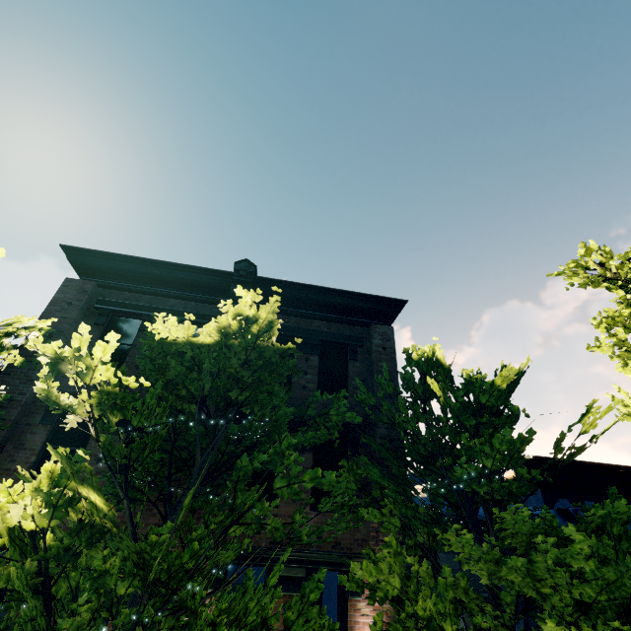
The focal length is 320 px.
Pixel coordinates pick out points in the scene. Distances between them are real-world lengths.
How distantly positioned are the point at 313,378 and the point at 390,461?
3.44m

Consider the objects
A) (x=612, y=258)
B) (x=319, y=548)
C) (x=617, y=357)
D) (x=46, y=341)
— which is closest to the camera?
(x=319, y=548)

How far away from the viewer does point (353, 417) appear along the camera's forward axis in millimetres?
7027

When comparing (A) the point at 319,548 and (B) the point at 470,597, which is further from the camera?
(A) the point at 319,548

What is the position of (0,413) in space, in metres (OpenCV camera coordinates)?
(-7.50, 2.34, 7.52)

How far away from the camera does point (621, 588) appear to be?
376cm

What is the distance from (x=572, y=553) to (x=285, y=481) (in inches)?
145

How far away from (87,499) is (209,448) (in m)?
2.12

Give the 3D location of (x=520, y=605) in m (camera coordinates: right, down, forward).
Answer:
(5.15, 7.31, 7.95)

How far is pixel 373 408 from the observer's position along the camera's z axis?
31.8 feet

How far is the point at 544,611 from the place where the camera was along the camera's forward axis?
4148 millimetres

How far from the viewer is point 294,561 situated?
284 inches

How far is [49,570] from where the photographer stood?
3227 mm

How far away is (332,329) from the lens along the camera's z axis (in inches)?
437

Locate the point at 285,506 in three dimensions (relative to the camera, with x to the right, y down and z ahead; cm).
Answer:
(-76, 479, 793)

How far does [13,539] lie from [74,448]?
568 centimetres

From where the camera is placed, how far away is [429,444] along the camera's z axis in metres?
6.41

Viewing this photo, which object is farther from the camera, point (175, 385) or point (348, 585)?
point (175, 385)

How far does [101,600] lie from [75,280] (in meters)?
9.37

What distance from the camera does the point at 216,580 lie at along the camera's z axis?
22.6 ft

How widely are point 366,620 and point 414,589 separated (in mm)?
3551

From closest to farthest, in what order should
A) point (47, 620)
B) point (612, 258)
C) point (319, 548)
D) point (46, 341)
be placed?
point (47, 620) → point (319, 548) → point (46, 341) → point (612, 258)

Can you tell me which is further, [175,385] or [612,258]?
[612,258]
